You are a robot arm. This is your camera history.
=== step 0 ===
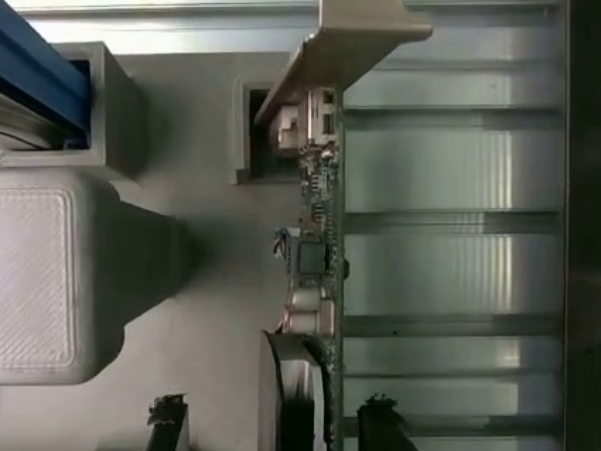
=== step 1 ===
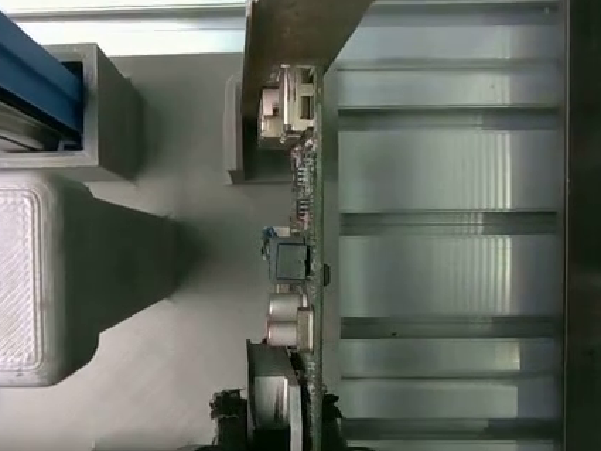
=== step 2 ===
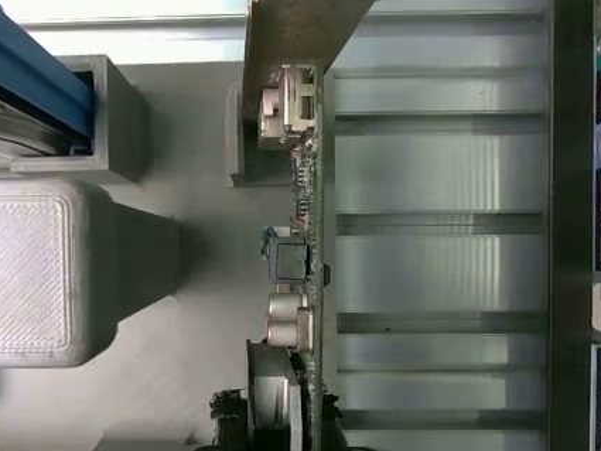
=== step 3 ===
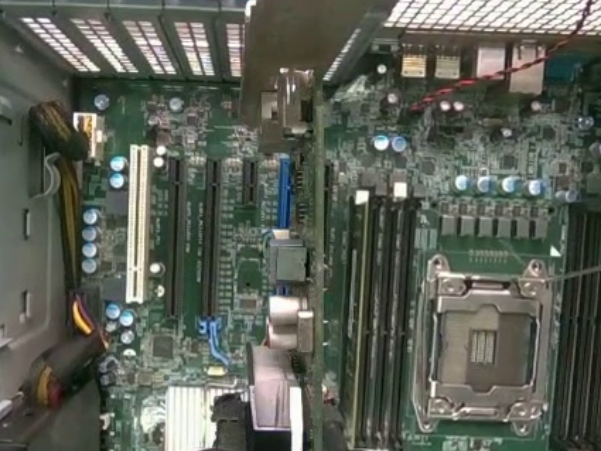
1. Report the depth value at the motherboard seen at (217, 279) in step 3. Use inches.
12.2 inches
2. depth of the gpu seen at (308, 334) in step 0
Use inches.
5.6 inches
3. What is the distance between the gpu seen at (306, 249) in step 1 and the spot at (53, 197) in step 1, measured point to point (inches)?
3.0 inches
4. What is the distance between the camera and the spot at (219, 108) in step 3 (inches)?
12.2 inches
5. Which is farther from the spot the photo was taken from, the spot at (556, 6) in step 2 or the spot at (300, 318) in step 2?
The spot at (556, 6) in step 2
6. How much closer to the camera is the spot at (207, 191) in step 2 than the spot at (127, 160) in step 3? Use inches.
3.4 inches
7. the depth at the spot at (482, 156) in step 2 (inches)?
9.0 inches
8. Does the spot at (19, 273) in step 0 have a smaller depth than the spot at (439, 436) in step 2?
Yes
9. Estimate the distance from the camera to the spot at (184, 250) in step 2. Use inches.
8.6 inches
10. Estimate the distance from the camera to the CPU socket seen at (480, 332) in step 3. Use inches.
12.8 inches
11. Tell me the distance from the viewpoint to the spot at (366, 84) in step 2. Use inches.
9.0 inches
